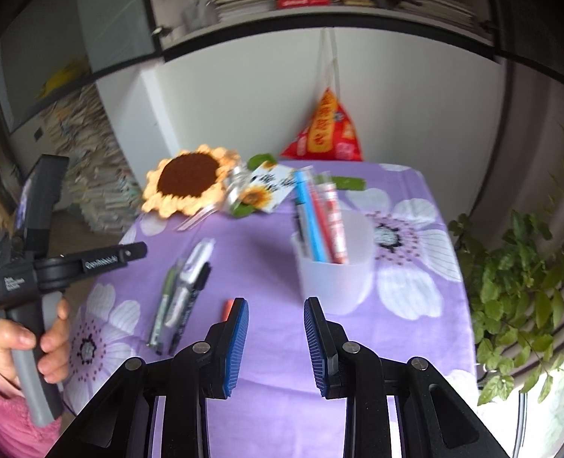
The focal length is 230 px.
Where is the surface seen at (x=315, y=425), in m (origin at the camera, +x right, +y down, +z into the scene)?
(0.032, 0.178, 0.152)

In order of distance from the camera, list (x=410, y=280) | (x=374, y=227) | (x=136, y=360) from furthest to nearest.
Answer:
(x=374, y=227) > (x=410, y=280) > (x=136, y=360)

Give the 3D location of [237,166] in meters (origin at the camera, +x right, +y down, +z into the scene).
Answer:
(-0.072, -0.103, 0.363)

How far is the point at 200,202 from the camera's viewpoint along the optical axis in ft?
1.217

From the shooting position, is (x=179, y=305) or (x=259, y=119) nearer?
(x=179, y=305)

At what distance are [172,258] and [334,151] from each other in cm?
39.6

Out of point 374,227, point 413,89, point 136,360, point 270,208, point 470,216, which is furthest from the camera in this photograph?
point 470,216

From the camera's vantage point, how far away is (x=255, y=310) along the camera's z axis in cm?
25.2

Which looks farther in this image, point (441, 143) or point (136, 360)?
point (441, 143)

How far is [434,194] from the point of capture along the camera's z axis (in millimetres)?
672

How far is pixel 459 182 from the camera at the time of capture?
2.005 feet

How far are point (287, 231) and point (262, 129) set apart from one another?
1.446 ft

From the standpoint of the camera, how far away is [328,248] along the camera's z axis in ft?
0.736

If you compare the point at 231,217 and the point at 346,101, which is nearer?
the point at 231,217

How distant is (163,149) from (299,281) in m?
0.670

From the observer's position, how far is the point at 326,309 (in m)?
0.230

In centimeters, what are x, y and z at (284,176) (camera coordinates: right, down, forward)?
(0.5, -9.1, 39.4)

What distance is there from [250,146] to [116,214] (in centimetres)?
99.3

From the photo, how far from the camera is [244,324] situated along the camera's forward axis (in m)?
0.103

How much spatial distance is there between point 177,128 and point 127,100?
21.2cm

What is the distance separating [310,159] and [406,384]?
0.523 m

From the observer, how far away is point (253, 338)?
22.7 cm

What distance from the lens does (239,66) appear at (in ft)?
1.684
